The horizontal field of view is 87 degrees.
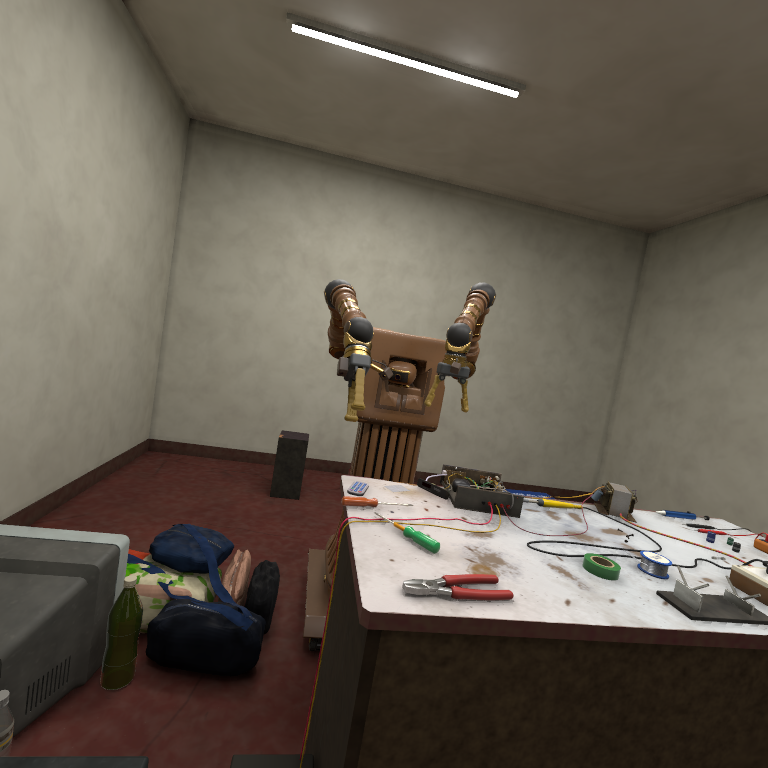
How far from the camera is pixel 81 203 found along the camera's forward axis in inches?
76.92

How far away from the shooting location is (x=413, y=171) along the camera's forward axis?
333.0cm

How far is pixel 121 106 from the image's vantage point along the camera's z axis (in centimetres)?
215.9

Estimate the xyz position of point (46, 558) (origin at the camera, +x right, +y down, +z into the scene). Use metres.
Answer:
(-0.935, 0.484, 1.123)

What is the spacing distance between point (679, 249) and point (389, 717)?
161.27 inches

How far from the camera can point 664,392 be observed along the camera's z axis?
3.340 m

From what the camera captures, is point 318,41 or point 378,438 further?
point 318,41

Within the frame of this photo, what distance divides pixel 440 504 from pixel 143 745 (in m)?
0.982

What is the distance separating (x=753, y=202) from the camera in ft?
9.385

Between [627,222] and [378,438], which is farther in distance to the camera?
[627,222]

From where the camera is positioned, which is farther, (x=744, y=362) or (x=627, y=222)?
(x=627, y=222)

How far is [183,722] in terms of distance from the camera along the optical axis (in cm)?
111.2

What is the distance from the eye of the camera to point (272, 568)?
158.6cm

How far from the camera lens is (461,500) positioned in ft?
3.193

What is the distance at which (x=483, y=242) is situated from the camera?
3529 millimetres

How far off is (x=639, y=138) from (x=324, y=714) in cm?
312.2

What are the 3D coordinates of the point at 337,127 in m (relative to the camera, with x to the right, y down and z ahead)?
(-0.328, -1.808, 2.857)

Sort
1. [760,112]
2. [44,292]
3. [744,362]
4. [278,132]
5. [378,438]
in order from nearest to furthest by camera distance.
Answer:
1. [378,438]
2. [44,292]
3. [760,112]
4. [744,362]
5. [278,132]

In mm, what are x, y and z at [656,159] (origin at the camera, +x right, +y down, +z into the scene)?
(1742, -1435, 2591)

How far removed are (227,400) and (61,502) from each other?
1338 millimetres

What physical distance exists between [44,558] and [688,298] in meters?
4.169

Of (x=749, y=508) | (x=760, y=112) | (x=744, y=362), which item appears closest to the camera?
(x=760, y=112)

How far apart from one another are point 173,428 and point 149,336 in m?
0.775
